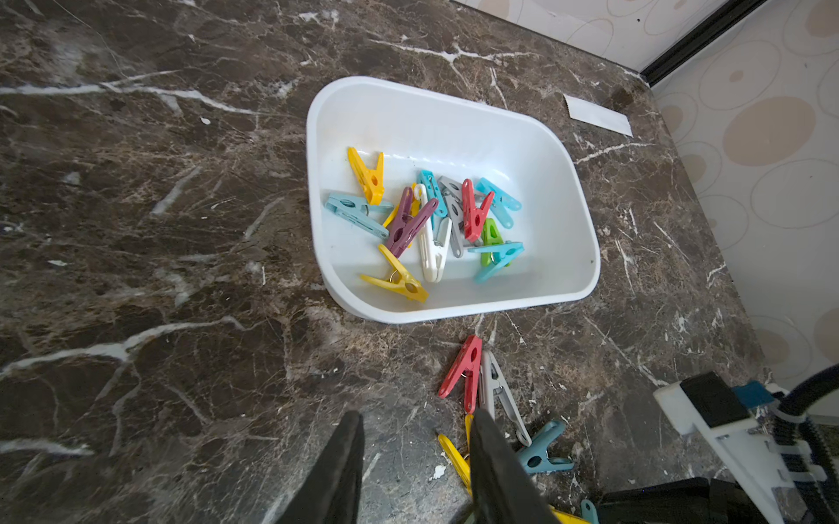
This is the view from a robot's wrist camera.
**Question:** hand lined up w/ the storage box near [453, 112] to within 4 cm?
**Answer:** no

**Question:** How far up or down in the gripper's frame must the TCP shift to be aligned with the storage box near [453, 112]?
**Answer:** up: 8.1 cm

